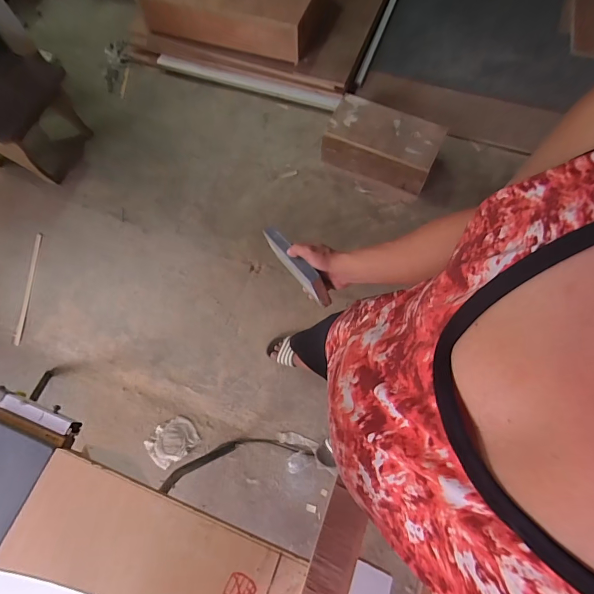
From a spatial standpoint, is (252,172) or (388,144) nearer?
(388,144)

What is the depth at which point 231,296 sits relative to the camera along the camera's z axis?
1.51 m

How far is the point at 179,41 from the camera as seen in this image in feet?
6.13

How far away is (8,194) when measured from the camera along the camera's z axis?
1.63 metres

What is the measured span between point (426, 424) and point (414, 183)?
138.7 cm

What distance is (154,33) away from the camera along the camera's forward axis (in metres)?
1.88

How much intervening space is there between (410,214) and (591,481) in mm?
1476

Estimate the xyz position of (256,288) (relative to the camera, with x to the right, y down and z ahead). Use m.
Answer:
(-0.164, -0.034, 1.501)

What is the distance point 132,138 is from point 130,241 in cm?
58.9

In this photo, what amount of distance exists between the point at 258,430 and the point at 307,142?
1275 mm

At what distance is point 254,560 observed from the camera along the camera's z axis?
0.54 m

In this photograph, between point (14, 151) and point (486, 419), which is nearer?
point (486, 419)

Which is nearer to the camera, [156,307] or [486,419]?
[486,419]

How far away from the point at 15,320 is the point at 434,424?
1831 millimetres

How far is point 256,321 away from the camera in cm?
146.6

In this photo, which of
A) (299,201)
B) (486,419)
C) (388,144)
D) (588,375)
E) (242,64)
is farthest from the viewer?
(242,64)

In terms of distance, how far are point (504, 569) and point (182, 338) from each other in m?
1.42

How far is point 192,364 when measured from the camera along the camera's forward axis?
1.48 metres

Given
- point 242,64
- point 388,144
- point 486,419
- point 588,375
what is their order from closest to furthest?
point 588,375, point 486,419, point 388,144, point 242,64

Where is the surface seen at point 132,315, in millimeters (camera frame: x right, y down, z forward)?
(-687, 76, 1542)

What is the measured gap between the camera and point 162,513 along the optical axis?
1.847ft

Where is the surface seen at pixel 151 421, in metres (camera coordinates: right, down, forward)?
(-0.568, 0.484, 1.436)

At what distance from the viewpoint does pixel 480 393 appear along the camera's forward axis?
239mm
